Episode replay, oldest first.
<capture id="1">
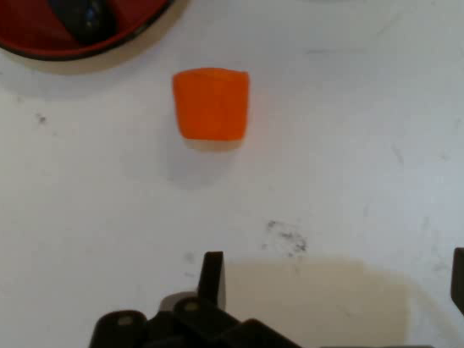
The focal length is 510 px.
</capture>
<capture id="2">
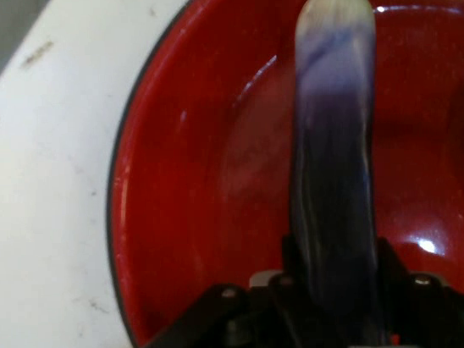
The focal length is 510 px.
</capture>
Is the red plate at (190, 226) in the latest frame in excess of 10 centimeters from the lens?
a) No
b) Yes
b

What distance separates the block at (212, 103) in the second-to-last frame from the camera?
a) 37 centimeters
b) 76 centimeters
a

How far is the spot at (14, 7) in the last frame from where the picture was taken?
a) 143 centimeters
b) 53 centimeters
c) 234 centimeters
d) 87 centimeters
b

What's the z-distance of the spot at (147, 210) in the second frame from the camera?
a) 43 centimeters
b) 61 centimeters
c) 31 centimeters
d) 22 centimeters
d

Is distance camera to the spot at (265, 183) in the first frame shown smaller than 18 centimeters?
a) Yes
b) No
b

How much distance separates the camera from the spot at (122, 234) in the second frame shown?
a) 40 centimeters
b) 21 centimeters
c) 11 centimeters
b

